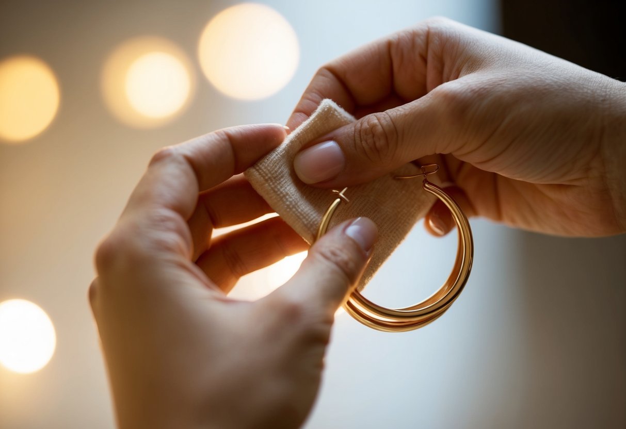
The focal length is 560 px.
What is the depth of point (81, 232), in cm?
30.2
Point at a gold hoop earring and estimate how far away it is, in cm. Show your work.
Position in the image: (431, 302)
Endpoints: (384, 330), (449, 196)
Apparent size = sqrt((449 - 384)**2 + (330 - 196)**2) = 149 px
Real size ~ 5.8 cm
Distance from the camera = focal length * real size / apparent size = 560 * 5.8 / 149 = 21.8 cm
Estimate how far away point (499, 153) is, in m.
0.238
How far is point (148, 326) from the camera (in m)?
0.175
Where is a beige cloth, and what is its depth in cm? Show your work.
Position in the image: (316, 200)
Endpoints: (263, 158), (412, 225)
Apparent size = sqrt((412 - 263)**2 + (225 - 158)**2) = 163 px
Real size ~ 6.8 cm
Distance from the camera = focal length * real size / apparent size = 560 * 6.8 / 163 = 23.4 cm
